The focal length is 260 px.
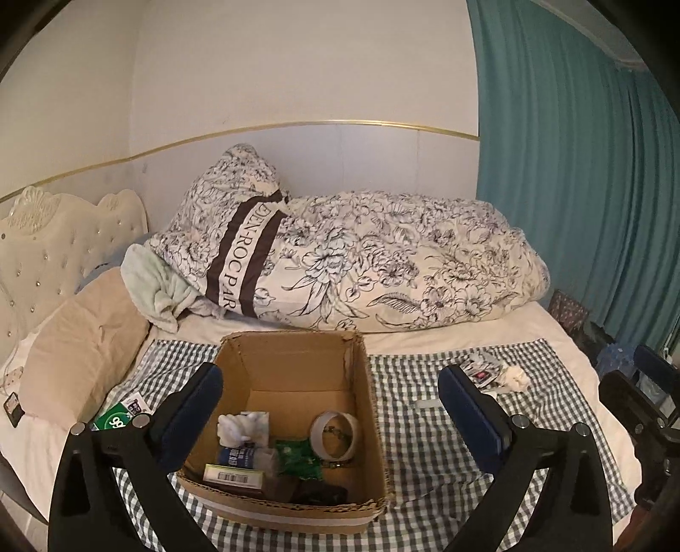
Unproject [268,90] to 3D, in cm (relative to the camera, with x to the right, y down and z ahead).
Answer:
(-30.6, -101.2, 100.4)

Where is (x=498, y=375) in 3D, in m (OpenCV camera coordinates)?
(0.344, 0.172, 0.434)

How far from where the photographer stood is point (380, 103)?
3.282 ft

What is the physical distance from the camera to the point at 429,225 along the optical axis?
31.72 inches

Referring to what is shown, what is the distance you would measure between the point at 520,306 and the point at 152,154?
1.989 meters

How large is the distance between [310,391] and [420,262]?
0.433 metres

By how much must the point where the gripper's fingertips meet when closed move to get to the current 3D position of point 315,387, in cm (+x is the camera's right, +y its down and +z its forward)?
(-2.6, 14.8, 34.7)

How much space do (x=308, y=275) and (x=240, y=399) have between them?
311 millimetres

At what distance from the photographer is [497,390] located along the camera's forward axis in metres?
0.432

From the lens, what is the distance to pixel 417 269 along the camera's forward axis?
0.651 metres

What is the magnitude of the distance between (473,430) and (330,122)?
1.318m

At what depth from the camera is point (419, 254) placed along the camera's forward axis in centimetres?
69.3

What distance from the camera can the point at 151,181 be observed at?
4.144ft

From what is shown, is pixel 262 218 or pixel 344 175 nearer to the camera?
pixel 262 218

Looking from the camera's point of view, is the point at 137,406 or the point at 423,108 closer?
the point at 137,406

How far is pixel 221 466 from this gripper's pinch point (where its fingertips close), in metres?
0.246

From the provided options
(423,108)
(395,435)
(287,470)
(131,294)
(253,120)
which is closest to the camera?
(287,470)

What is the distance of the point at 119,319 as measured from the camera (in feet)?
1.743

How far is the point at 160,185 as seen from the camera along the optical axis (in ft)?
4.179

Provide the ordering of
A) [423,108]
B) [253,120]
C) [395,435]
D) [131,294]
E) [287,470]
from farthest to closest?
[253,120], [423,108], [131,294], [395,435], [287,470]

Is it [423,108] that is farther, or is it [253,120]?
[253,120]

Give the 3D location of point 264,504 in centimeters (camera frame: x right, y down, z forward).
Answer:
(-6.1, 19.9, 17.9)

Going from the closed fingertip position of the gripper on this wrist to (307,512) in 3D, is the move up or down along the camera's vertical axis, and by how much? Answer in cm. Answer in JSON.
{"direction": "down", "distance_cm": 16.8}

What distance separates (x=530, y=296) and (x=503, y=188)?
2.742 feet

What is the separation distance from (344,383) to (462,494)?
301 millimetres

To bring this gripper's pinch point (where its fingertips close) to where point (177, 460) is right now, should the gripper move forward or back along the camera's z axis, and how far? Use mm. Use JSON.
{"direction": "back", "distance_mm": 68}

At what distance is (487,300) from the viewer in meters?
0.631
